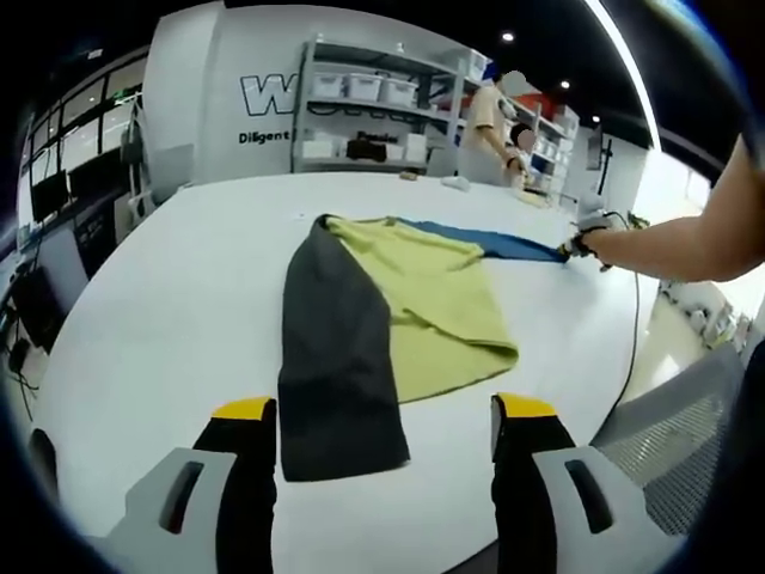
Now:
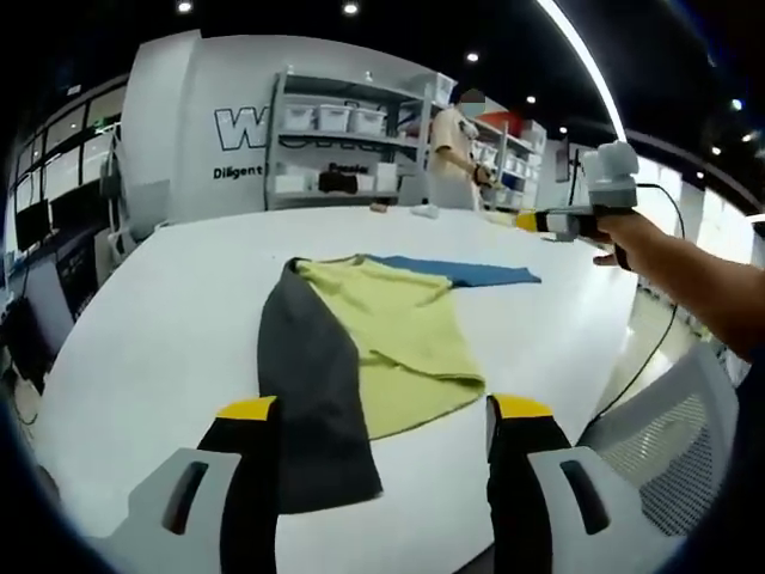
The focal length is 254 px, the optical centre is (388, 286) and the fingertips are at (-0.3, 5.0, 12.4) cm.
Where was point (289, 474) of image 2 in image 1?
[310, 437]
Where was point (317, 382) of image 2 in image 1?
[346, 338]
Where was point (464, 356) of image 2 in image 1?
[496, 324]
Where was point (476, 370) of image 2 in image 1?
[508, 338]
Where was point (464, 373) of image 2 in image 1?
[496, 341]
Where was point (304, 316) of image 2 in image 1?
[334, 271]
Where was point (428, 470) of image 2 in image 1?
[458, 440]
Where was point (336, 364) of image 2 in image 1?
[366, 320]
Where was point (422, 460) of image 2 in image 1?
[452, 429]
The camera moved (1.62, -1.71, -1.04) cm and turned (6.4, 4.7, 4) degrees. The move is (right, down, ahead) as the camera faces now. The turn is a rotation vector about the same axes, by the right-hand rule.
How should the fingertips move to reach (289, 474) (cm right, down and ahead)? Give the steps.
In image 1: (310, 437)
Lens distortion: too large to triangulate
Depth by eye ≈ 14.4 cm
Right of the camera ≈ -7.6 cm
Down from the camera ≈ 14.4 cm
From the fingertips = (right, down, depth) - fingertips = (-7.6, 14.4, 14.4) - (-0.3, 5.0, 12.4) = (-7.3, 9.4, 2.0) cm
Would the fingertips close on that exact spot? no
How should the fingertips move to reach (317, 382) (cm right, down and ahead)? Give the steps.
In image 1: (346, 338)
Lens distortion: too large to triangulate
Depth by eye ≈ 22.0 cm
Right of the camera ≈ -6.6 cm
Down from the camera ≈ 8.9 cm
From the fingertips = (right, down, depth) - fingertips = (-6.6, 8.9, 22.0) - (-0.3, 5.0, 12.4) = (-6.3, 3.9, 9.6) cm
Would the fingertips close on that exact spot? no
